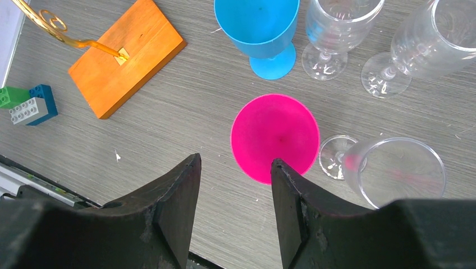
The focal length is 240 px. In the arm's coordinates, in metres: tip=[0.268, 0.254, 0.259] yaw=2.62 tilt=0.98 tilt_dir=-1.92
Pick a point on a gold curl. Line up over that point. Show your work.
Gold curl: pixel (48, 25)
Spot straight below the gripper: (259, 159)
Offset right in the image ~ -0.252 m
Offset up in the image ~ 0.158 m
Image right, in the arm's axes = (cos(yaw), sin(yaw)) = (cos(2.62), sin(2.62)) = (-0.867, 0.498)
Image up, in the arm's axes = (-sin(yaw), cos(yaw)) = (-0.498, -0.867)
Move = offset right * image right + offset up * image up = -0.252 * (-0.867, 0.498) + 0.158 * (-0.498, -0.867) = (0.140, -0.262) m
Target = tip + move = (0.268, 0.254) + (0.140, -0.262) = (0.408, -0.008) m
Length of the move = sqrt(0.140**2 + (-0.262)**2) = 0.297 m
Lined up before moving (within 0.02 m)? 0.297 >= 0.02, so no
